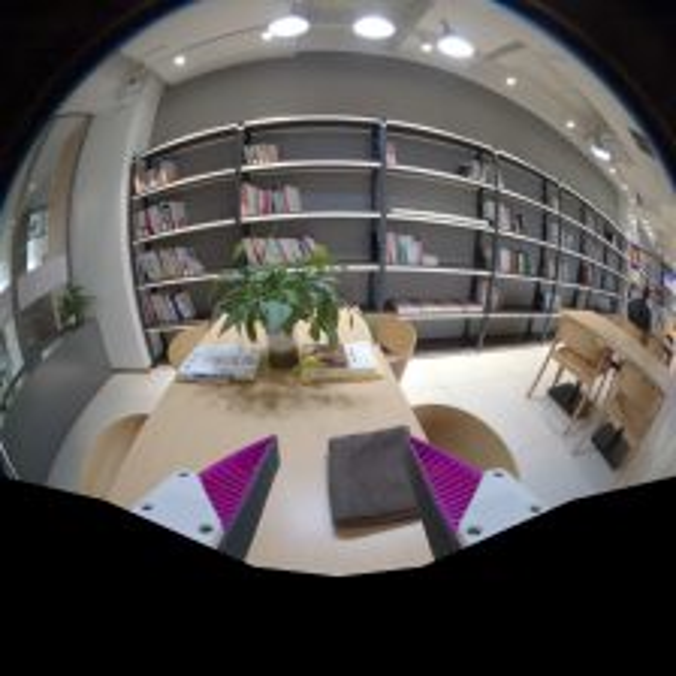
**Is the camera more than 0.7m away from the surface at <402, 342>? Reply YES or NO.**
YES.

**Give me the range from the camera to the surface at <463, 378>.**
2.03m.

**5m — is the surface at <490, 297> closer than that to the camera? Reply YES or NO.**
YES.

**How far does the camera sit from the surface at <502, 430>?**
1.44m.

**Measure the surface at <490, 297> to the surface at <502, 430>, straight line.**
1.27m.

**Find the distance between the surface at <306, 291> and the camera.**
0.65m.

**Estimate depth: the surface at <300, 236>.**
2.09m.

